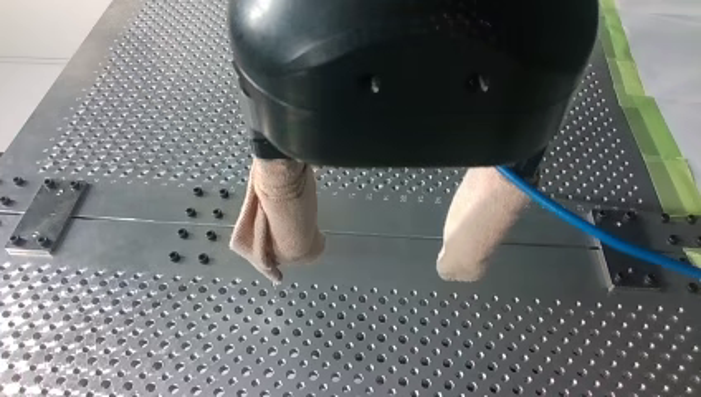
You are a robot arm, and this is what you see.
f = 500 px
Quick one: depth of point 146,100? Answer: 69.0 centimetres
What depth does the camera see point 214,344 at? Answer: 46.8 centimetres
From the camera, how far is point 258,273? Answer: 51.6 centimetres
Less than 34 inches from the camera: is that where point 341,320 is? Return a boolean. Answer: true
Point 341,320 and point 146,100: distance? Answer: 42.8 centimetres
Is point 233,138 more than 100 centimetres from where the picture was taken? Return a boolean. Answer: false
